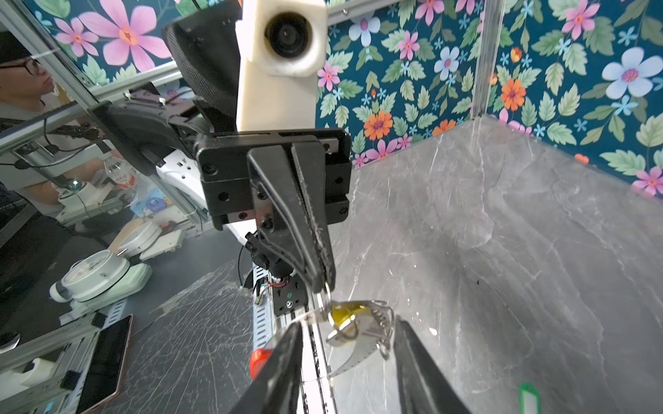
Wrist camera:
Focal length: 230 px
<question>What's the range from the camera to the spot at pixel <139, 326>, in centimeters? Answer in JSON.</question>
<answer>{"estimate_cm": 53.0}</answer>
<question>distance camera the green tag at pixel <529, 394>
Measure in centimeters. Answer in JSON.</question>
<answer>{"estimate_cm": 32.0}</answer>
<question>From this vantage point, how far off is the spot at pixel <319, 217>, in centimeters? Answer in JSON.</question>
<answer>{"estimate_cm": 11.9}</answer>
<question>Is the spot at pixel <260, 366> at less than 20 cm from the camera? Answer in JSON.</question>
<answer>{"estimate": true}</answer>
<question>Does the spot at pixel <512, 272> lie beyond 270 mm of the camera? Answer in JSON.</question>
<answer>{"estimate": true}</answer>
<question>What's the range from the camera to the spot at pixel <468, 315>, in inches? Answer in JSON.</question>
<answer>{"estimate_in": 15.8}</answer>
